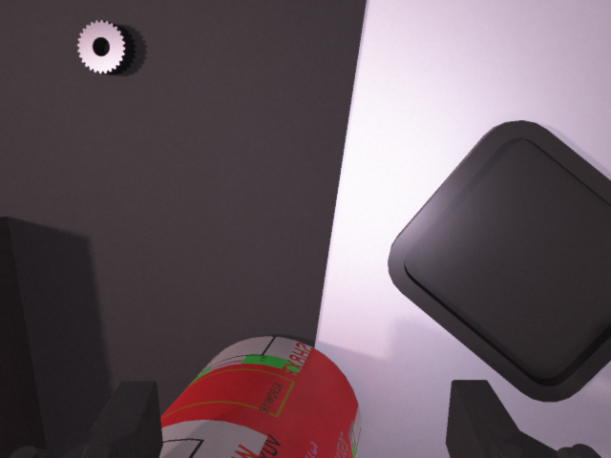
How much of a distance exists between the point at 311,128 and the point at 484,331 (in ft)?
0.351

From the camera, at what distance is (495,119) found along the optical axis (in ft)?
0.774

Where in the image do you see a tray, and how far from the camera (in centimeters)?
(516, 260), 24.0 centimeters

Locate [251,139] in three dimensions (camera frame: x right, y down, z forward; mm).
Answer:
(-22, -37, 252)

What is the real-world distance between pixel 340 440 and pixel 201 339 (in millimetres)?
84

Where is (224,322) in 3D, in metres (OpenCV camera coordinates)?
(-0.035, 0.041, 0.267)

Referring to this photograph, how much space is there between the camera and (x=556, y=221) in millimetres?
235

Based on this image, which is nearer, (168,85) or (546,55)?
(546,55)

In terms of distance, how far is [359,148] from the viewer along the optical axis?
247 millimetres

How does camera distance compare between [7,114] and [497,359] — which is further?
[7,114]

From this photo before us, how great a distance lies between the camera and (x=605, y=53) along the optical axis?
0.226 meters

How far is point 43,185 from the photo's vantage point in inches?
10.71

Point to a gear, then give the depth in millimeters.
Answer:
(96, 47), 251 millimeters

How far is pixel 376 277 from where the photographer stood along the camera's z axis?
25.4cm

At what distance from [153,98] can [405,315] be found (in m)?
0.138

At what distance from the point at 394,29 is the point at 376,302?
11.0 centimetres

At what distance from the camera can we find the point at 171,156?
10.21 inches

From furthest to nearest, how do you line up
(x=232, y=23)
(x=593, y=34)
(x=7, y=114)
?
(x=7, y=114), (x=232, y=23), (x=593, y=34)

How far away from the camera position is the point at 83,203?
27.0cm
